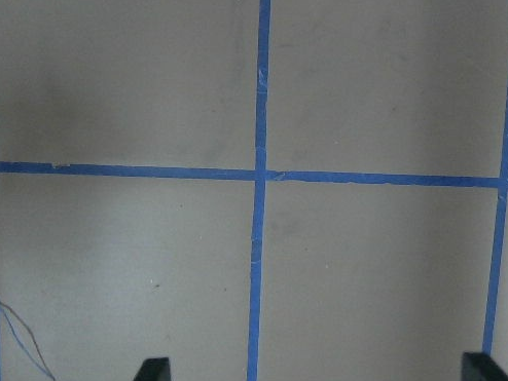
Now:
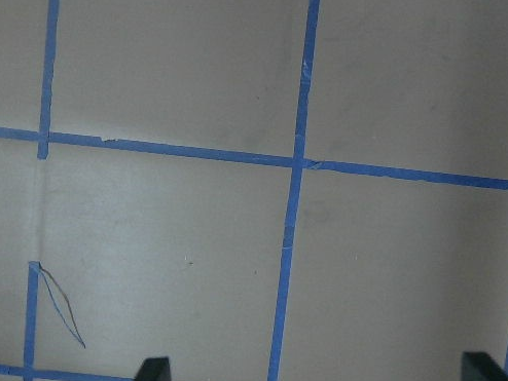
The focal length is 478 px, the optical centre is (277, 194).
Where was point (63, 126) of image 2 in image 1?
[10, 155]
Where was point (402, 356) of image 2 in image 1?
[380, 361]
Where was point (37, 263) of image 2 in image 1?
out of view
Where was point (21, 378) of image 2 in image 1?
out of view
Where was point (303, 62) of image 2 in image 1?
[258, 70]
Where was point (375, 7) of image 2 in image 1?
[328, 9]
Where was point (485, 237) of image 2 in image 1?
[454, 236]
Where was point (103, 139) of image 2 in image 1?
[54, 165]
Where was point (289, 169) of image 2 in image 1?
[252, 183]
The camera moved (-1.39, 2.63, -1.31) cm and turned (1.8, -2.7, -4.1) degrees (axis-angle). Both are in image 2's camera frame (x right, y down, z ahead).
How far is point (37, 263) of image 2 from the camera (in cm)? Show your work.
Same point in image 1: out of view, so can't triangulate
Depth by eye ≈ 47.4 cm
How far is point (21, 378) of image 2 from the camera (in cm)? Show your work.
Same point in image 1: out of view, so can't triangulate
Depth by eye ≈ 48.5 cm
